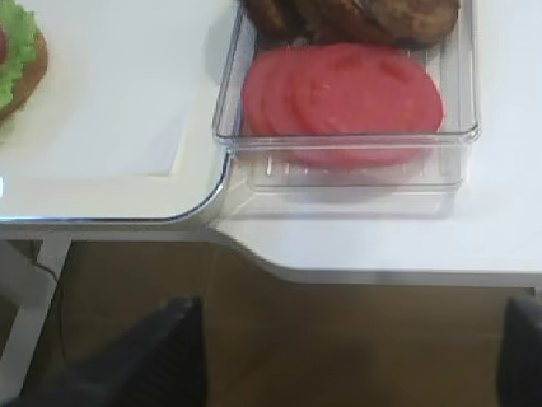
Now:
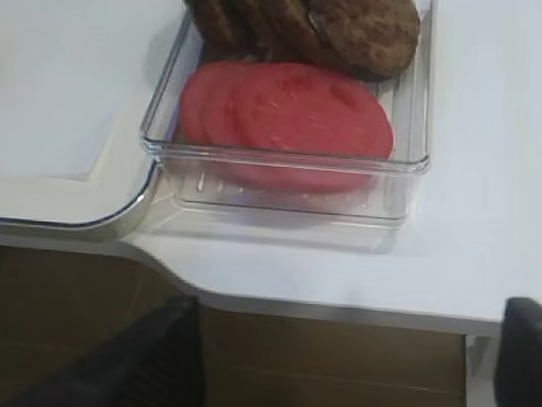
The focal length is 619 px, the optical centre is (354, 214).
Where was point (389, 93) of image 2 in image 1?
[436, 59]
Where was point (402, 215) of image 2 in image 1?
[458, 180]
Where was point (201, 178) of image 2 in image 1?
[269, 163]
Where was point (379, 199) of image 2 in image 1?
[435, 166]
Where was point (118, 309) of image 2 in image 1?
[200, 278]
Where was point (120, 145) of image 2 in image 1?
[192, 139]
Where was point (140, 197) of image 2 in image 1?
[219, 188]
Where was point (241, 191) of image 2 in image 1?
[305, 172]
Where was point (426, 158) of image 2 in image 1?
[476, 126]
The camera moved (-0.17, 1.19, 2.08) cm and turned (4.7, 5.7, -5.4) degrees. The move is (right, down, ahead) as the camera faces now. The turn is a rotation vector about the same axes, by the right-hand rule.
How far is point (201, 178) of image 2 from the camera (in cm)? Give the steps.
In image 1: (269, 163)
Lens distortion: small
With the camera's turn undone = (269, 163) rotated by (-4.7, -5.7, 5.4) degrees = (209, 203)
Disparity in y = 203 - 178 = 25 px
Pixels from centre = 203 - 214 = -11 px
Depth = (focal length * move down - pixels from centre * move ahead) / disparity = (619 * 1.19 - (-11) * 2.08) / 25 = (736.61 - (-22.88)) / 25 = 759.49 / 25 = 30.4 cm
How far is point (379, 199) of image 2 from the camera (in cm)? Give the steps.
In image 1: (435, 166)
Lens distortion: small
With the camera's turn undone = (435, 166) rotated by (-4.7, -5.7, 5.4) degrees = (375, 222)
Disparity in y = 222 - 199 = 23 px
Pixels from centre = 222 - 214 = 8 px
Depth = (focal length * move down - pixels from centre * move ahead) / disparity = (619 * 1.19 - 8 * 2.08) / 23 = (736.61 - 16.64) / 23 = 719.97 / 23 = 31.3 cm
